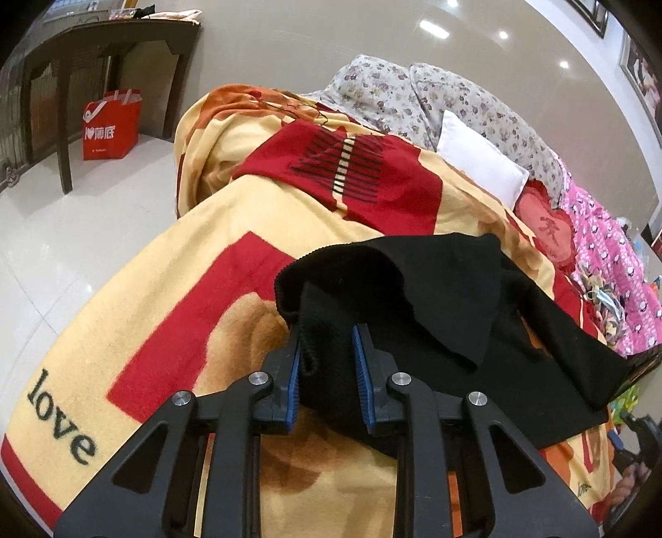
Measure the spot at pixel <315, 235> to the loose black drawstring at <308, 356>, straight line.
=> 12.7 cm
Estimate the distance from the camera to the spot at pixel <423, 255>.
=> 20.2 cm
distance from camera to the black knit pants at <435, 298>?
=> 17.4 cm
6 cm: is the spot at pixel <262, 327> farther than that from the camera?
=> yep
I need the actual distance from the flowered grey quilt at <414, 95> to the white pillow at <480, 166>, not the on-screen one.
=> 34.1 cm
